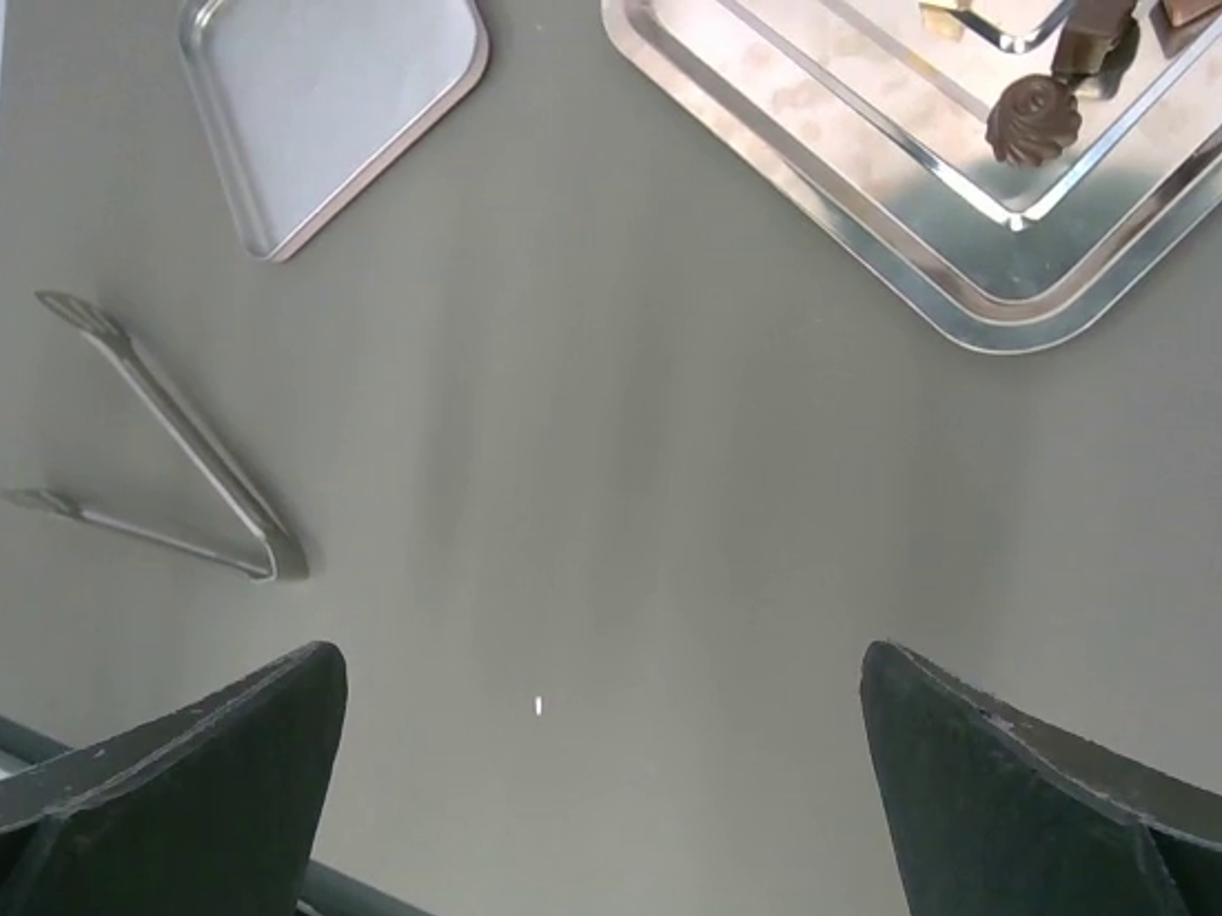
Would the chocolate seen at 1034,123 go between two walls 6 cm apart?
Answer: yes
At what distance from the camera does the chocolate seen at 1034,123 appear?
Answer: 28.6 cm
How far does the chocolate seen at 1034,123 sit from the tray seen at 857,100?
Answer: 7.2 cm
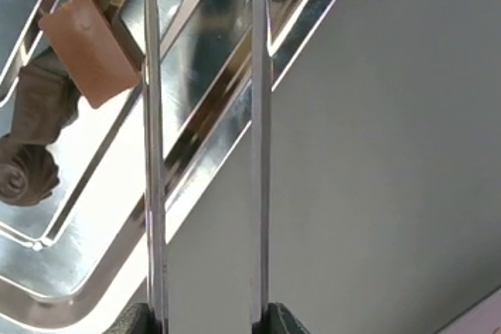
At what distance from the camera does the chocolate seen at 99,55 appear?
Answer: 19.7 cm
